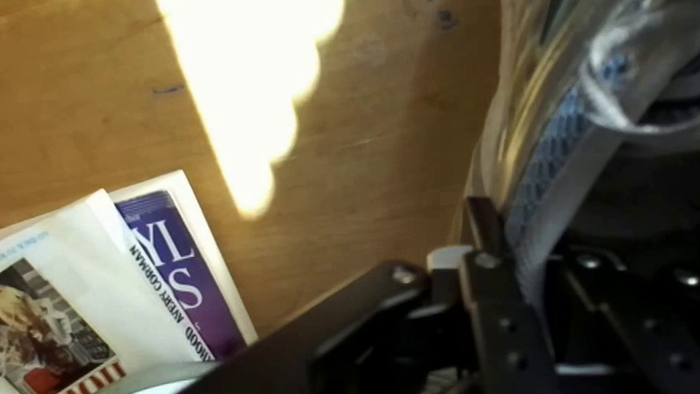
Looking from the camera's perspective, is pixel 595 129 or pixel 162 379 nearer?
pixel 595 129

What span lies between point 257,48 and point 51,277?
0.128 meters

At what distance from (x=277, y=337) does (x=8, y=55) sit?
0.237 metres

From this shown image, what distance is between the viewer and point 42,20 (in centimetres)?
26.8

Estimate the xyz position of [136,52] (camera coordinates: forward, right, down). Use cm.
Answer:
(26.9, -9.5, -6.5)

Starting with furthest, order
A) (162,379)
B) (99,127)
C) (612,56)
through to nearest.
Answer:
(99,127)
(162,379)
(612,56)

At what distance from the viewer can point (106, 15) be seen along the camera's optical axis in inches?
10.41

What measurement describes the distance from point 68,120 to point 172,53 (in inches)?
2.35

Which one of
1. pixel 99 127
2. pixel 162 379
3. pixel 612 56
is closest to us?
pixel 612 56

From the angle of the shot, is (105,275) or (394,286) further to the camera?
(105,275)

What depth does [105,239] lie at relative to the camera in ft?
0.827

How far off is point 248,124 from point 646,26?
0.200 metres

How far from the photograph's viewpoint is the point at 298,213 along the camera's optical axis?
0.287 meters

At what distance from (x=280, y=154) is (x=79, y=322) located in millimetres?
110

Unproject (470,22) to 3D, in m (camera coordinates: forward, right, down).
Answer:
(0.252, 0.053, -0.076)

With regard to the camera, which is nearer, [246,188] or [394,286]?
[394,286]

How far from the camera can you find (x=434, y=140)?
0.270 metres

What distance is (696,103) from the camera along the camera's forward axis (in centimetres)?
10.1

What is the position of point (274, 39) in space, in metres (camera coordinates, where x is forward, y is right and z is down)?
(0.262, -0.033, -0.070)

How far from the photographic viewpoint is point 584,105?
0.109 metres

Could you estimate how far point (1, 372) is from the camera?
0.270m

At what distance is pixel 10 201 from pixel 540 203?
0.880ft

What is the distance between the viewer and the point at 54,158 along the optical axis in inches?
11.32
